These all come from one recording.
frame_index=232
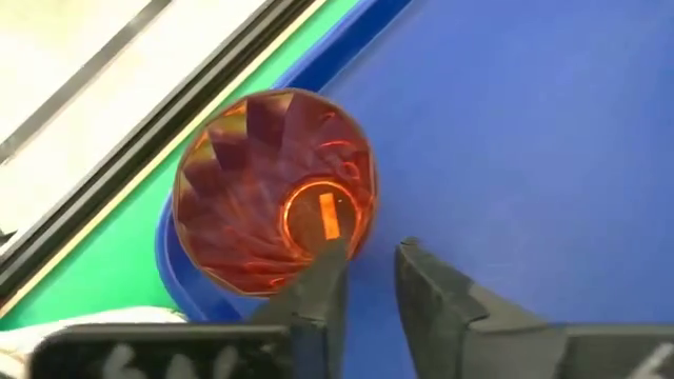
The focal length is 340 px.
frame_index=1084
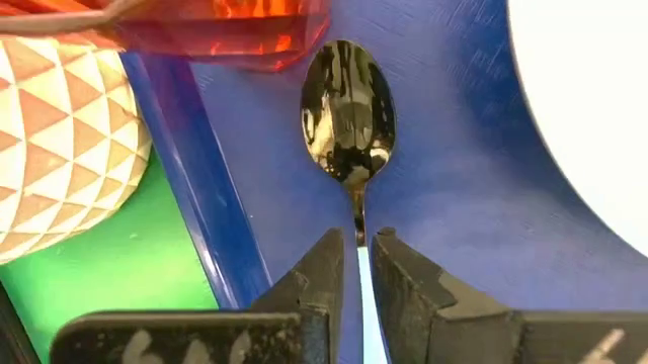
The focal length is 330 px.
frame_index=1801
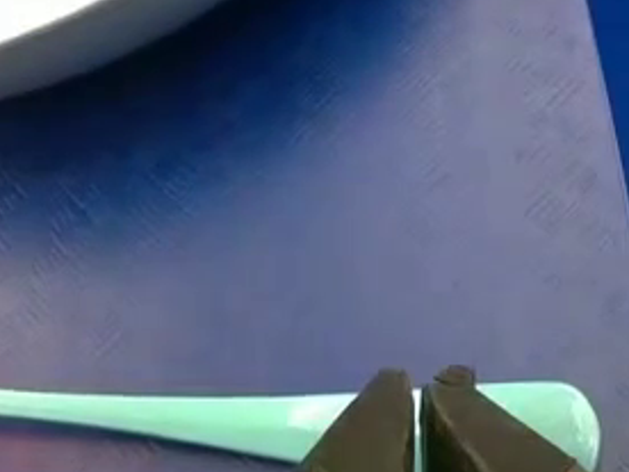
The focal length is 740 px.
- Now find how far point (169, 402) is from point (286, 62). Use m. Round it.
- about 0.09 m
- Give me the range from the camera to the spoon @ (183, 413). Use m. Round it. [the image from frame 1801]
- about 0.14 m
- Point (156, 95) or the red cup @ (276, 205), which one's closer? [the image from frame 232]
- the red cup @ (276, 205)
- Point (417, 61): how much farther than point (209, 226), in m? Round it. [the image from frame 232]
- about 0.11 m
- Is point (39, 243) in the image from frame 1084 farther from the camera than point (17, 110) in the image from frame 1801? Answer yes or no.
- no
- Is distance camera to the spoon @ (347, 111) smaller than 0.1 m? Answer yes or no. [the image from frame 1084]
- no
